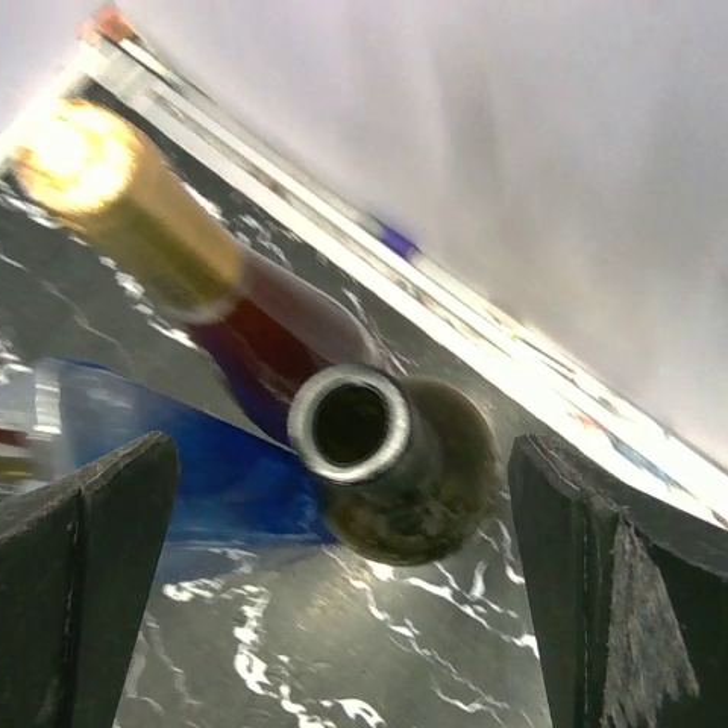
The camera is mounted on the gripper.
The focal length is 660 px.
Is the wine bottle at (272, 329) still farther away than 0.038 metres along the line the tool tip is pointing?
[a] No [b] Yes
[b] Yes
Is the dark bottle at (393, 439) rightward of where the gripper currently is?
[a] Yes [b] No
[a] Yes
Checking: how far is the dark bottle at (393, 439) from my camera right now?
[a] 0.091 metres [b] 0.249 metres [c] 0.151 metres
[c] 0.151 metres
Does the wine bottle at (272, 329) lie left or right of the jaws?
[a] right [b] left
[b] left
